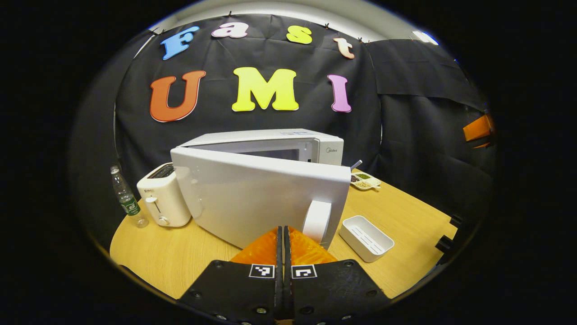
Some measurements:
Of the two, the half-open door at (262, 193) and the spot at pixel (195, 198), which one is farther back?
A) the spot at pixel (195, 198)
B) the half-open door at (262, 193)
A)
Which object has the greater depth, the spot at pixel (380, 244) or the spot at pixel (385, 77)?
A) the spot at pixel (380, 244)
B) the spot at pixel (385, 77)
B)
What's the range from the camera to the spot at pixel (213, 262)?
A) 0.115 meters
B) 0.032 meters
C) 0.061 meters
D) 0.017 meters
C)
Could you estimate how far the spot at pixel (241, 164) is from the camera?
A) 0.294 meters
B) 1.025 meters
C) 0.549 meters
D) 0.158 meters
D)
Tell me the distance between the camera and the spot at pixel (201, 220).
A) 0.174 meters
B) 0.265 meters
B)
What's the depth of the spot at pixel (403, 114) in this frame?
A) 0.710 meters
B) 0.459 meters
C) 1.099 meters
A)
